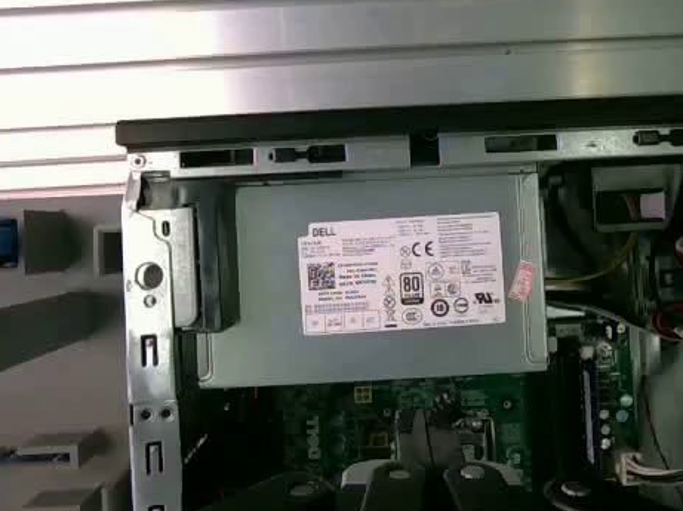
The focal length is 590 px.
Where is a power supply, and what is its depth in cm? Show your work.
Location: (374, 286)
Edges: (239, 283), (541, 268)
Span in the image = √((541 − 239)² + (283 − 268)²) = 302 px
Real span ≈ 11.5 cm
Distance = focal length × real span / span in the image = 590 × 11.5 / 302 = 22.5 cm
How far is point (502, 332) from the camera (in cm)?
22.3
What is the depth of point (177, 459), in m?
0.206
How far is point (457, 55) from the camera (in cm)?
38.5
